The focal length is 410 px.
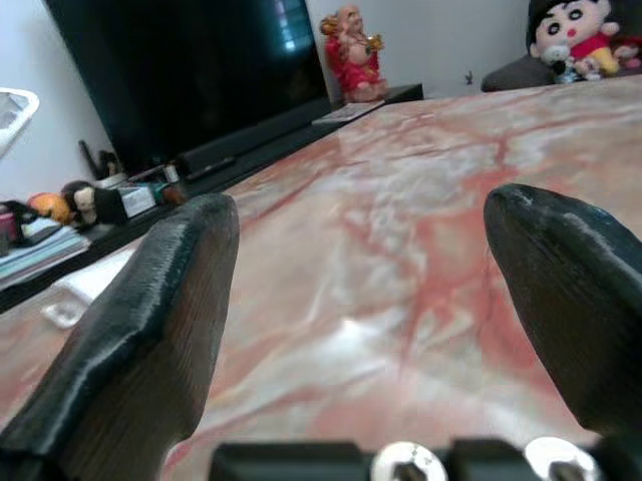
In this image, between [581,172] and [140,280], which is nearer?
[140,280]

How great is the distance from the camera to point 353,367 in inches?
9.01

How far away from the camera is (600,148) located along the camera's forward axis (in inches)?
15.90

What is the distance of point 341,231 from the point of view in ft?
1.254

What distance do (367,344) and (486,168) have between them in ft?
0.896

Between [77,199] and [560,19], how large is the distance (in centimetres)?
190.0

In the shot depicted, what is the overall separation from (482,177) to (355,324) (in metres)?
0.235

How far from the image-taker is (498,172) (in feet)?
1.355

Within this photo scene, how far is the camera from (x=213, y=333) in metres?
0.078

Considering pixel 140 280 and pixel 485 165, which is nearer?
pixel 140 280

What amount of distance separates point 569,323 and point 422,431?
0.137 m

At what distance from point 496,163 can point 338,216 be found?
0.181 metres

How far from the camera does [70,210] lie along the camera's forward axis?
1.260m

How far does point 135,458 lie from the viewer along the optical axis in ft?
0.204

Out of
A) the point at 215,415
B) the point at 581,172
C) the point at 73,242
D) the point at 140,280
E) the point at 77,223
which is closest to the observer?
the point at 140,280

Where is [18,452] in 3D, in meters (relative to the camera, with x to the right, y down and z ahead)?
(-0.035, 0.025, 0.047)

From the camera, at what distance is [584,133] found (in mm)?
449

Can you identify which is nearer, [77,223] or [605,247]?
[605,247]

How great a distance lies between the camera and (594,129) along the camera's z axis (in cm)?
45.4

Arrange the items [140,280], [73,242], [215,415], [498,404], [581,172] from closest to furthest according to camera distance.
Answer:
[140,280]
[498,404]
[215,415]
[581,172]
[73,242]

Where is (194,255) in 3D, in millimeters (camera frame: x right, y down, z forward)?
(-21, 3, 68)

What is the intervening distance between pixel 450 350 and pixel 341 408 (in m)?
0.068

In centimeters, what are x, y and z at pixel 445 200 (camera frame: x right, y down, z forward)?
(11.9, -3.2, 38.5)
